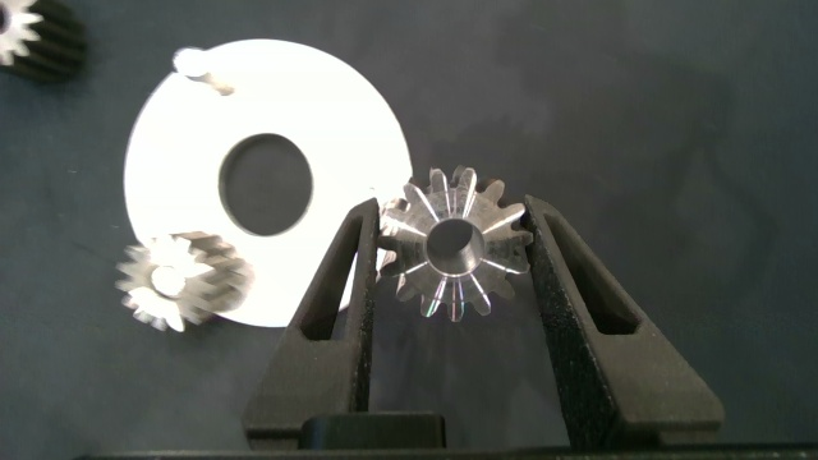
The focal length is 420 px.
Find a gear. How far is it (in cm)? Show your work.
Pixel: (444, 256)
Edge pixels: (446, 303), (466, 169)
Span in the image = √((466 - 446)² + (303 - 169)²) = 135 px
Actual span ≈ 3.6 cm
Distance from the camera = focal length × actual span / span in the image = 420 × 3.6 / 135 = 11.2 cm
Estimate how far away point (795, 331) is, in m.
0.200
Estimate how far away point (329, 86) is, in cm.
19.5
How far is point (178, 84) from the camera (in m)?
0.195
